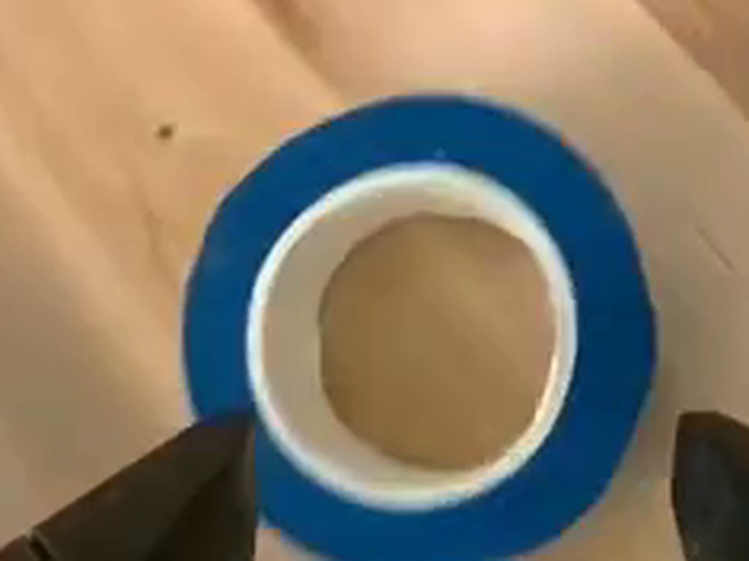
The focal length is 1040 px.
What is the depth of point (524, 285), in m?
0.16
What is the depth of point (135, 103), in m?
0.17
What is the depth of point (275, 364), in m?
0.14
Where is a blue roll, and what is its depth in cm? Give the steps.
Position in the image: (422, 154)
Opposite edges: (319, 130), (528, 549)
Apparent span = √((528 − 319)² + (549 − 130)²) = 468 px
Real span ≈ 6.2 cm
Depth = focal length × real span ÷ apparent span = 1040 × 6.2 ÷ 468 = 13.8 cm
